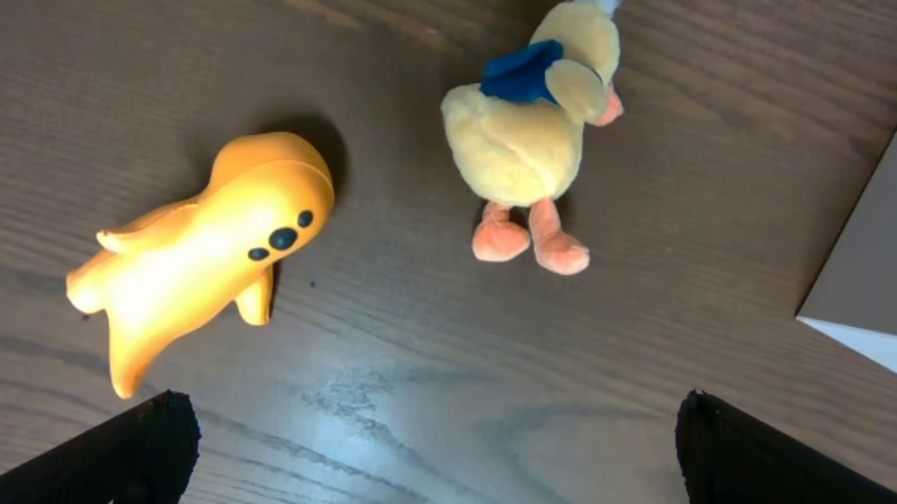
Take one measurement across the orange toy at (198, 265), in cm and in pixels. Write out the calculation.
Physical size: about 12.8 cm
Endpoints: (110, 327), (328, 176)
Size in the image = sqrt((328 - 110)^2 + (327 - 176)^2) = 265 px
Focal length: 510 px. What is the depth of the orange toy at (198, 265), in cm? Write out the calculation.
Distance = focal length * physical size / size in the image = 510 * 12.8 / 265 = 24.6 cm
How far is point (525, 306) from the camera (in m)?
0.305
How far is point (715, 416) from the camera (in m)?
0.082
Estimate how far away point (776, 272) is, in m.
0.307
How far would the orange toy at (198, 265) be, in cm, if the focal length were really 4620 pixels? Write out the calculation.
Distance = focal length * physical size / size in the image = 4620 * 12.8 / 265 = 223.2 cm
